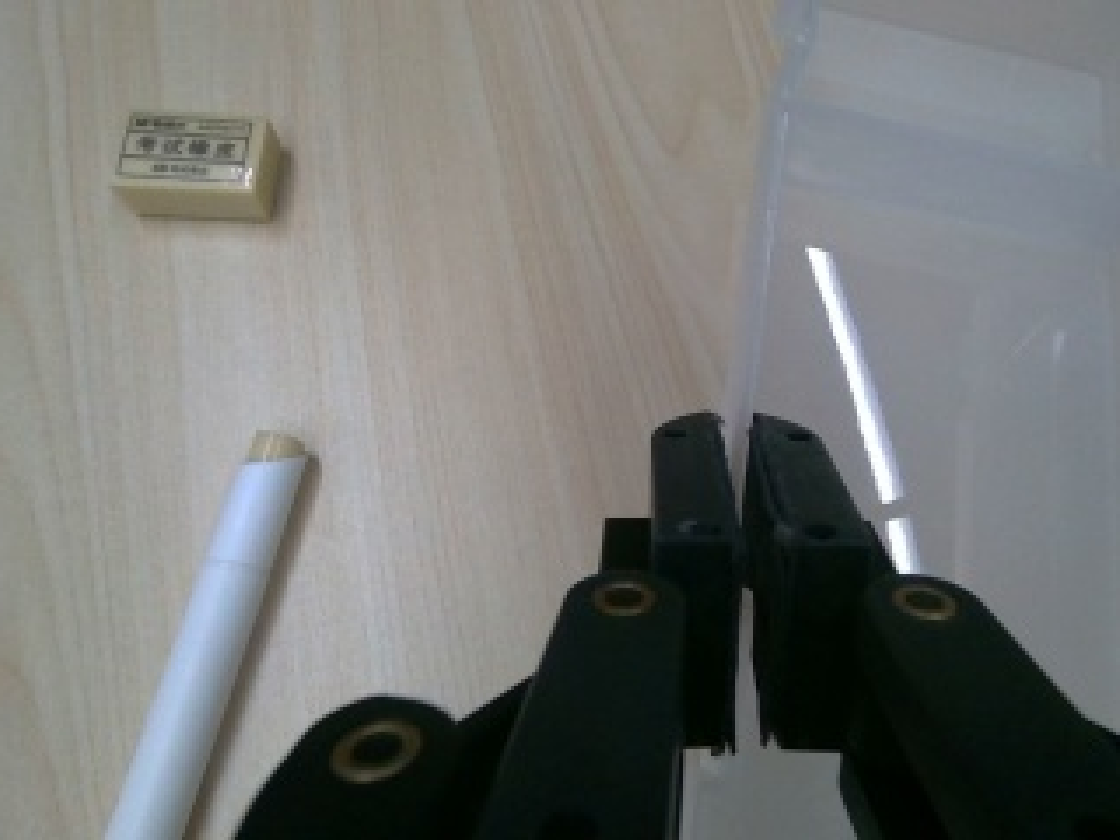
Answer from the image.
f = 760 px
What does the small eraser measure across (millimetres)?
23 millimetres
